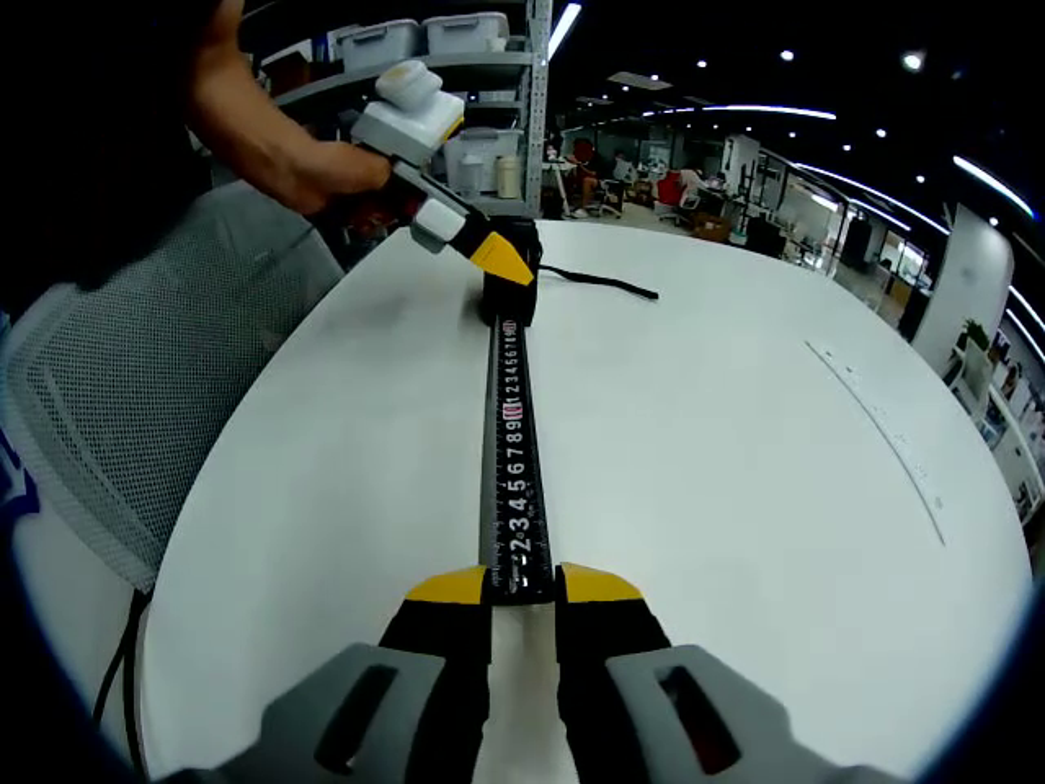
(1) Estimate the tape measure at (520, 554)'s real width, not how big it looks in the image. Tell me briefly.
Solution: roughly 0.9 inches
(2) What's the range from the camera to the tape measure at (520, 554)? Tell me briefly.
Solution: The camera is 4.8 inches from the tape measure at (520, 554).
